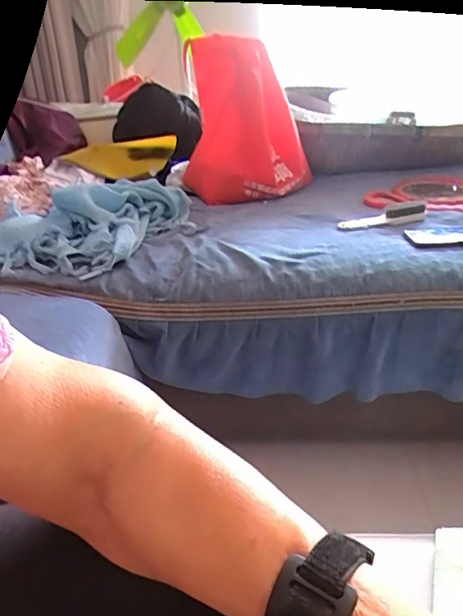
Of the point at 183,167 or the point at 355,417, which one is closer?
the point at 355,417

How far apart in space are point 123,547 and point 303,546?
0.102 meters

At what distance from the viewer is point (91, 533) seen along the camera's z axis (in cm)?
28.2

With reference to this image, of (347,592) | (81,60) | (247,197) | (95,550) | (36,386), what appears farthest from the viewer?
(81,60)

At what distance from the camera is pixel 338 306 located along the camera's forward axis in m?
0.772

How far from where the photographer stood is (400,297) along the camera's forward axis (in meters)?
0.770

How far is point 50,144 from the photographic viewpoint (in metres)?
1.375

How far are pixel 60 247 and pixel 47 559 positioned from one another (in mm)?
639

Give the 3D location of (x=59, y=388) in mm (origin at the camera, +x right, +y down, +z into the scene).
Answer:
(-87, 41, 250)

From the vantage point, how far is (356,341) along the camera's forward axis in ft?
2.636

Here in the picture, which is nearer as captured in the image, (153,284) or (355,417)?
(153,284)

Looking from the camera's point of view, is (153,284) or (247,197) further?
(247,197)

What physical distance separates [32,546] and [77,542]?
2.8cm

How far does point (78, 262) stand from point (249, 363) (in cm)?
33.7

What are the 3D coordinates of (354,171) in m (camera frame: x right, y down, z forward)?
(0.318, -0.351, 1.273)

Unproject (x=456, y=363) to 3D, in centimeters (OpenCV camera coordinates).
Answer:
(35.6, 8.9, 78.3)

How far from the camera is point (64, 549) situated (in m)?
0.294

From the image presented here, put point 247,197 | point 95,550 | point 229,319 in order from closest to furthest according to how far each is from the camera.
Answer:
point 95,550 < point 229,319 < point 247,197

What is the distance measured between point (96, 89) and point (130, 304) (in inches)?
61.05

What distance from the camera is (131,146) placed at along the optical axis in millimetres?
1474

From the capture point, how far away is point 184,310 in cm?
79.1

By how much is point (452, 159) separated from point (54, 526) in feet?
4.011

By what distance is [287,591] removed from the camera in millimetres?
224
